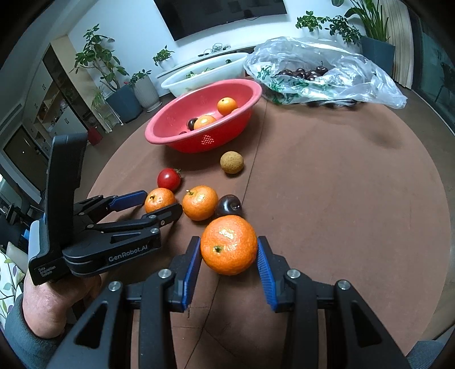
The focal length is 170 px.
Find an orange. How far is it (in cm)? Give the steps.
Position in the image: (228, 240)
Edges: (219, 217), (238, 273)
Size in pixels = √((238 - 219)² + (273 - 217)²) = 59 px
Physical size ≈ 3.9 cm
Depth = focal length · physical size / size in pixels = 170 · 3.9 / 59 = 11.2 cm
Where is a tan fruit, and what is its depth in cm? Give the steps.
Position in the image: (231, 162)
Edges: (220, 162), (243, 162)
Size in pixels = 243 - 220 = 23 px
Physical size ≈ 2.7 cm
Depth = focal length · physical size / size in pixels = 170 · 2.7 / 23 = 20.0 cm
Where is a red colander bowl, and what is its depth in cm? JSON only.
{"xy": [163, 130], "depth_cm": 27.8}
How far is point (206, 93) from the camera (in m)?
0.304
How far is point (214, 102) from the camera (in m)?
0.313
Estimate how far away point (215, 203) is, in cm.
17.3
